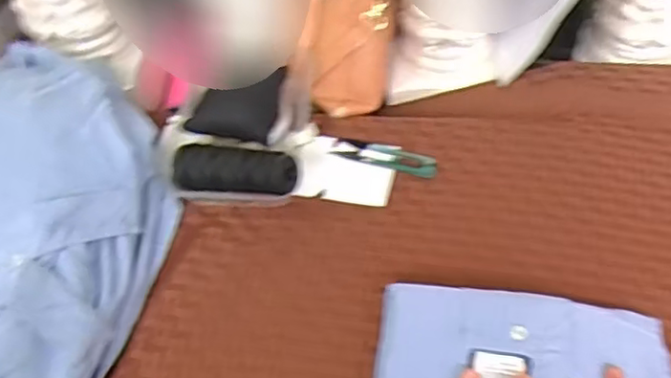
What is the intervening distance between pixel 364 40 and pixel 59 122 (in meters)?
0.280

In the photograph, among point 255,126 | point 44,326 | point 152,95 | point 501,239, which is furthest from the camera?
point 152,95

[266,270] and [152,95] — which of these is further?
[152,95]

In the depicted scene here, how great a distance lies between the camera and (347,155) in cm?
61.7

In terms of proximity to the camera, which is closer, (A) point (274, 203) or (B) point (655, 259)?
(B) point (655, 259)

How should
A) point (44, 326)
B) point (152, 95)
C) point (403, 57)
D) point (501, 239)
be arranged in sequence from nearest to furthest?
point (44, 326)
point (501, 239)
point (403, 57)
point (152, 95)

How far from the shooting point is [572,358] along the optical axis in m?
0.439

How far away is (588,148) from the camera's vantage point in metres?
0.582

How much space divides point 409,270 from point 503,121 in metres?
0.188

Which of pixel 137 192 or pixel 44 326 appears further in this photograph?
pixel 137 192

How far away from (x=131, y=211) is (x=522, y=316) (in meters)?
0.331

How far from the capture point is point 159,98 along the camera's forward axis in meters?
0.801

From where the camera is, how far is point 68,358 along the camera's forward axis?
0.456 m

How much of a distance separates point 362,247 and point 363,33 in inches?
8.41

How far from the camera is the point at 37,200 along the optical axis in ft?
1.702

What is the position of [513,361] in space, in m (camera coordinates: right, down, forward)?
(0.128, 0.124, 0.442)

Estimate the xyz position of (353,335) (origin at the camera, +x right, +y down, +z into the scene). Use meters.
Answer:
(0.015, 0.116, 0.503)

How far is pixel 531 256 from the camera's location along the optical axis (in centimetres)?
52.8

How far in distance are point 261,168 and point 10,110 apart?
0.712ft

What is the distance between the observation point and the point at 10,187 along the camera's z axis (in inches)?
20.93

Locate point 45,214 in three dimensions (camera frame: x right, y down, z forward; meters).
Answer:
(-0.217, 0.020, 0.512)

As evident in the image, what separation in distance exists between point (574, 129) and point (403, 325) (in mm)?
272

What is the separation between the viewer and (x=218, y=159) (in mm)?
568
